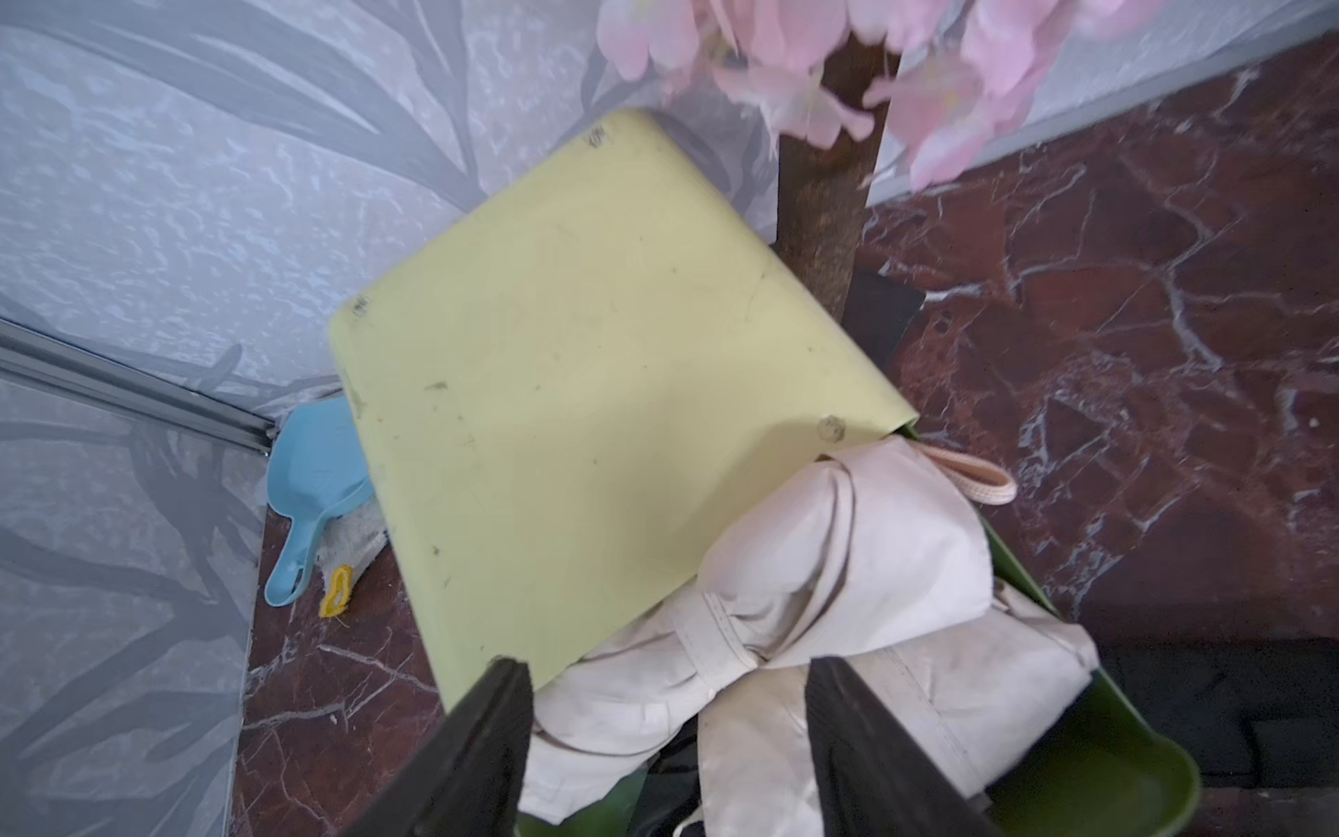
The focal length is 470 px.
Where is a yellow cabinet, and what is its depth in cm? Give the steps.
Pixel: (579, 361)
Edge pixels: (390, 530), (777, 257)
Apparent size = √((777 − 390)² + (530 − 257)²) = 474 px
Actual size ≈ 18.3 cm
Depth = focal length × actual size ÷ apparent size = 470 × 18.3 ÷ 474 = 18.1 cm
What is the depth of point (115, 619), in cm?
41.2
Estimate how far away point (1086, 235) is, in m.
0.390
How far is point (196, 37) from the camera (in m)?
0.267
